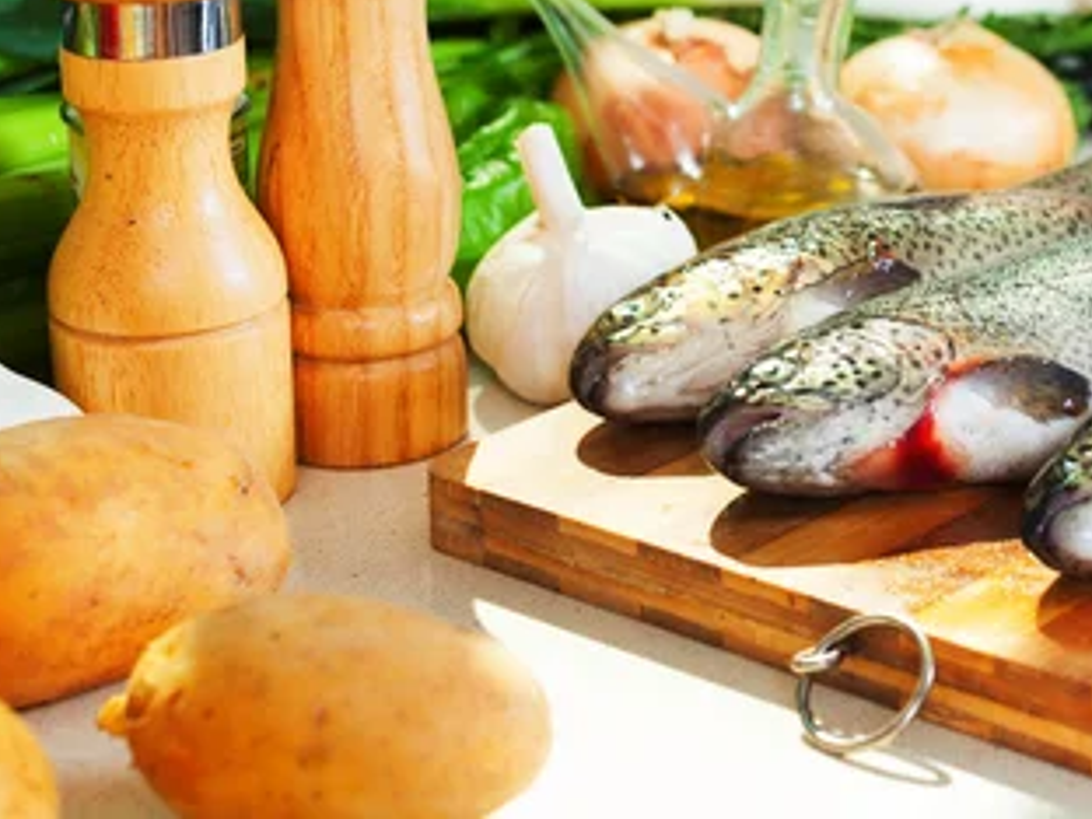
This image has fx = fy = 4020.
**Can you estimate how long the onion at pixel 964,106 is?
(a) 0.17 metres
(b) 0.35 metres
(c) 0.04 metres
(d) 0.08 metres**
d

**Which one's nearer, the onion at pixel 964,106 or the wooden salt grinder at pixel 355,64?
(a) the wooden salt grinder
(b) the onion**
a

